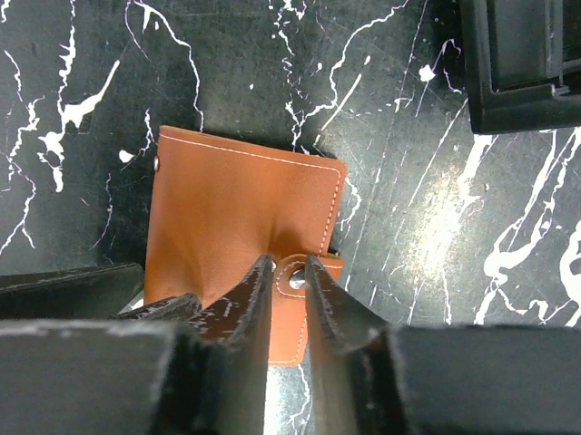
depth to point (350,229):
171 mm
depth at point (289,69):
149 mm
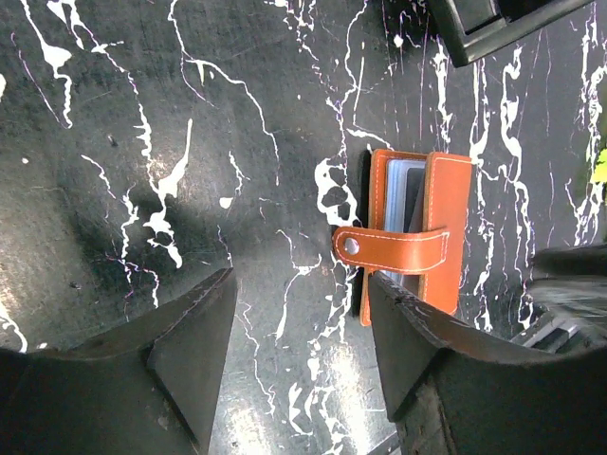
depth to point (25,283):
136 mm
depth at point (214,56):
159 mm
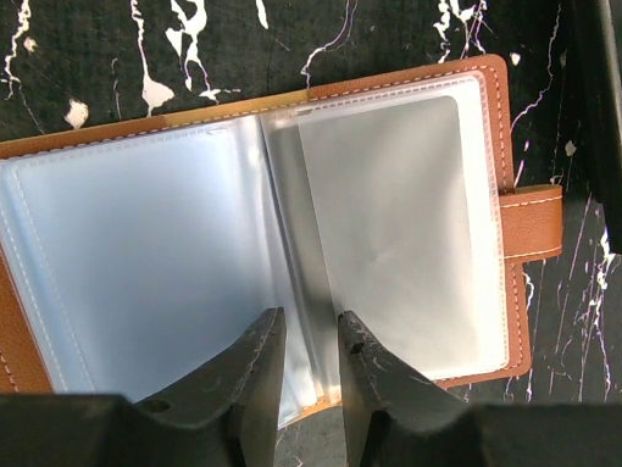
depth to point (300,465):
166 mm
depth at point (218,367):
94 mm
